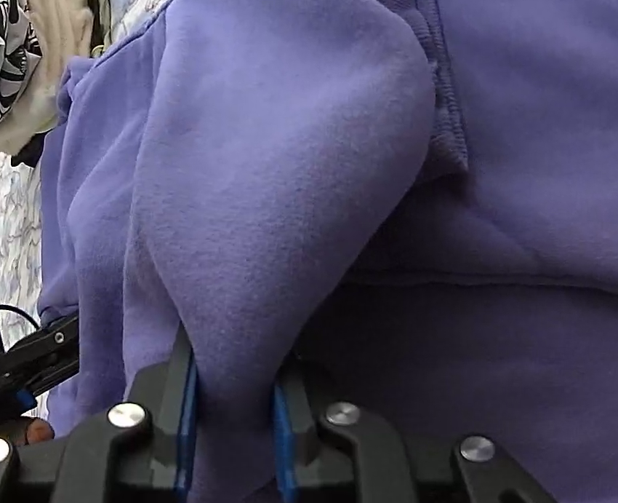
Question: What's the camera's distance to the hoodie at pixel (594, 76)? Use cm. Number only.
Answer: 10.8

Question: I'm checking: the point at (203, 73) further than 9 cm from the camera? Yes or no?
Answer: Yes.

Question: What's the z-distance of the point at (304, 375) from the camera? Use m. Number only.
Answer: 0.098

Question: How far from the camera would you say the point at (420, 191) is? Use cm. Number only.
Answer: 14.6

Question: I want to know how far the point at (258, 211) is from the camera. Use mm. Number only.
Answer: 102

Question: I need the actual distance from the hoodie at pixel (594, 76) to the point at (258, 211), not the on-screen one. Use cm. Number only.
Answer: 10.9

